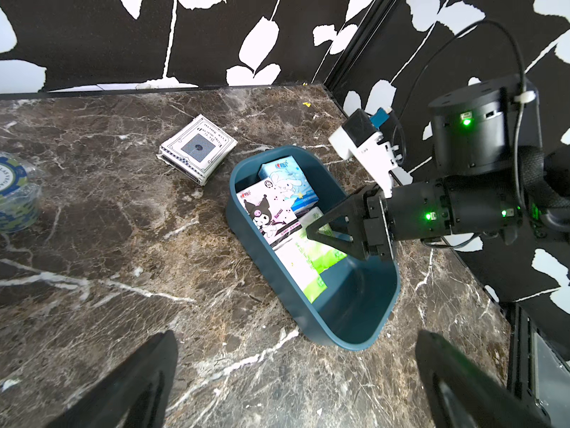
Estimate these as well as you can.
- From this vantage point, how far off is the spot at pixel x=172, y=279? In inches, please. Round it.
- 10 in.
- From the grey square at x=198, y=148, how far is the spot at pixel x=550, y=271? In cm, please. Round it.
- 78 cm.
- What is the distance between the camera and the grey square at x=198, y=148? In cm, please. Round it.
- 33 cm.
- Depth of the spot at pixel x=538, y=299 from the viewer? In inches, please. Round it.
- 22 in.
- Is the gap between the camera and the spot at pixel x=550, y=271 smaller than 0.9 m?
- Yep.
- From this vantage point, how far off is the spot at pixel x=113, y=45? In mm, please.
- 324 mm.
